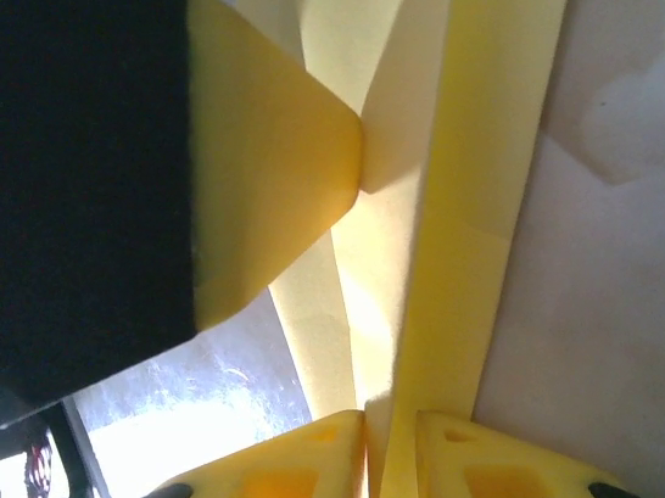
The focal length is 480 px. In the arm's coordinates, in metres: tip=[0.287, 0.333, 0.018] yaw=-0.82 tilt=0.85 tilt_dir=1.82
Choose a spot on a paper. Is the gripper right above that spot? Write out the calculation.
Paper: at (487, 139)
Going straight down, the gripper lands at: (393, 434)
Gap right in the picture ≈ 0.017 m
Gap up in the picture ≈ 0.055 m
Picture right, in the arm's axes = (cos(yaw), sin(yaw)) = (cos(-0.82), sin(-0.82)) = (0.682, -0.731)
Picture up, in the arm's axes = (-sin(yaw), cos(yaw)) = (0.731, 0.682)
Move = gap right × picture right + gap up × picture up = 0.017 × (0.682, -0.731) + 0.055 × (0.731, 0.682) = (0.052, 0.025) m
New position = tip + move = (0.287, 0.333) + (0.052, 0.025) = (0.339, 0.358) m
Distance to move = √(0.052² + 0.025²) = 0.058 m
Lined up (within 0.02 m)? 0.058 ≥ 0.02, so no
